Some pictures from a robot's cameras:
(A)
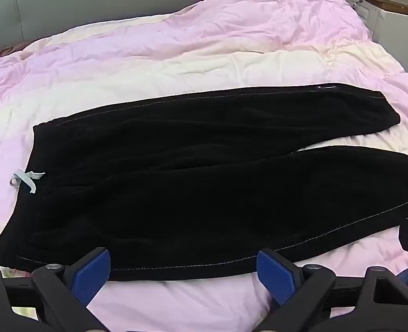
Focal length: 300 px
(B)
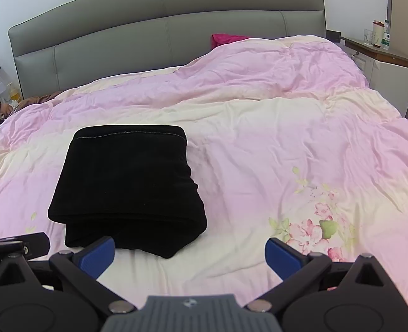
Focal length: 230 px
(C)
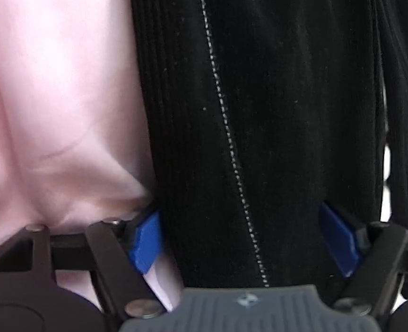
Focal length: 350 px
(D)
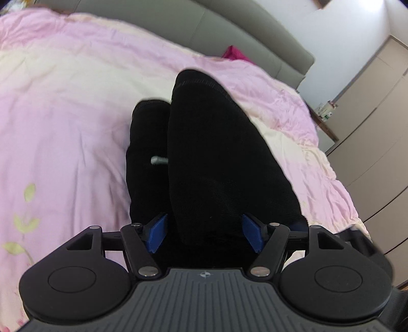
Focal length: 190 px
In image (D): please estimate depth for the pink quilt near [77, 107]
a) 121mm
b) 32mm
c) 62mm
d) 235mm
d
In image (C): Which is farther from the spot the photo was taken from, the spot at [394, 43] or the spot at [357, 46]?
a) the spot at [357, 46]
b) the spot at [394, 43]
b
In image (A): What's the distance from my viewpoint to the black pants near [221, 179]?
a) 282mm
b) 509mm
b
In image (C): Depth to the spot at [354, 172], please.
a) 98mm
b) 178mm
b
